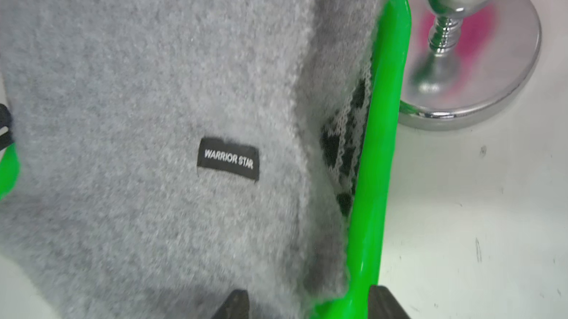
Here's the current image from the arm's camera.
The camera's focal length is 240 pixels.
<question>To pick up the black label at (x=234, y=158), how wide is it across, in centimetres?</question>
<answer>1.6 centimetres</answer>
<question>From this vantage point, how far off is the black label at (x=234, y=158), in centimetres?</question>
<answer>Around 14.2 centimetres.</answer>
